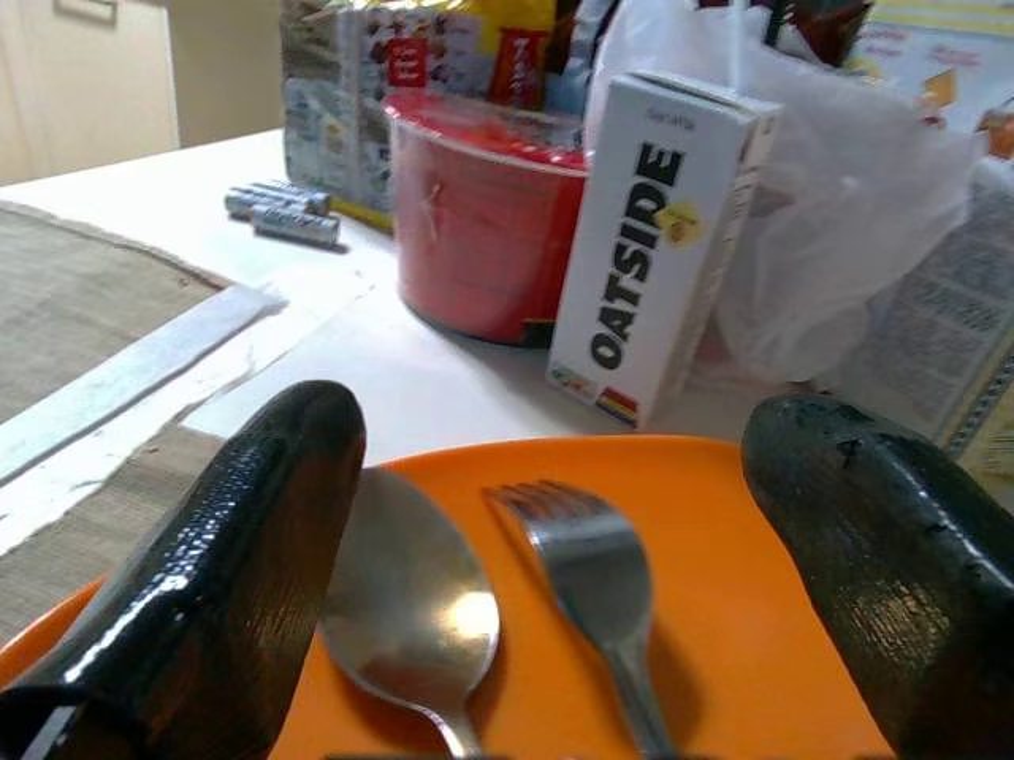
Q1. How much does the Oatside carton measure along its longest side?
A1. 11.0 centimeters

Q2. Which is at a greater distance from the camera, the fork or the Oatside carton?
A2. the Oatside carton

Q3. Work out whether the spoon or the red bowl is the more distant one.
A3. the red bowl

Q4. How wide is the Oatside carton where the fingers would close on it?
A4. 4.9 centimeters

